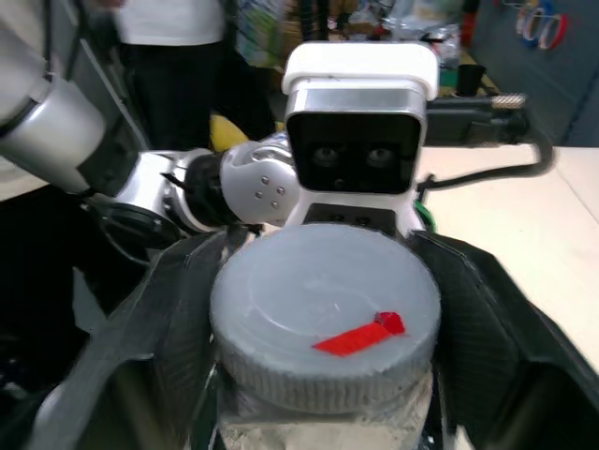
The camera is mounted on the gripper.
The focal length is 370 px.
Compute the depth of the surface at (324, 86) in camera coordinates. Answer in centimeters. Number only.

11.2

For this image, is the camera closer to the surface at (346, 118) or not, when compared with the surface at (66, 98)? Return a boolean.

True

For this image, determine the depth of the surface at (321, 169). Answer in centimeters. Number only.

13.6

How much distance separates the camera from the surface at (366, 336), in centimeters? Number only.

6.6

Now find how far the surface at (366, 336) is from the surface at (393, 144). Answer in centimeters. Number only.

6.8

